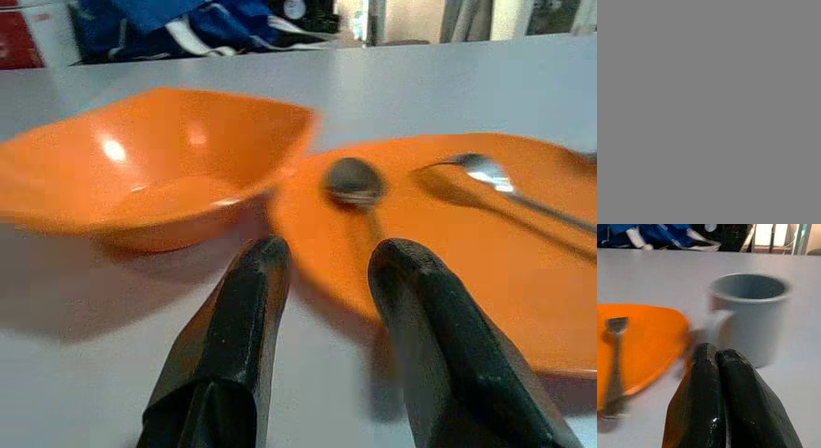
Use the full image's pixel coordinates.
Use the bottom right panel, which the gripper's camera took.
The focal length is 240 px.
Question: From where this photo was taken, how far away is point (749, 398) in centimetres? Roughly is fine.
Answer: About 6 cm

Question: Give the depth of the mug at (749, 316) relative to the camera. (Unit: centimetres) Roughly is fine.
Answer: About 22 cm

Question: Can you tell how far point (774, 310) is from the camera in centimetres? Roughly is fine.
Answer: About 22 cm

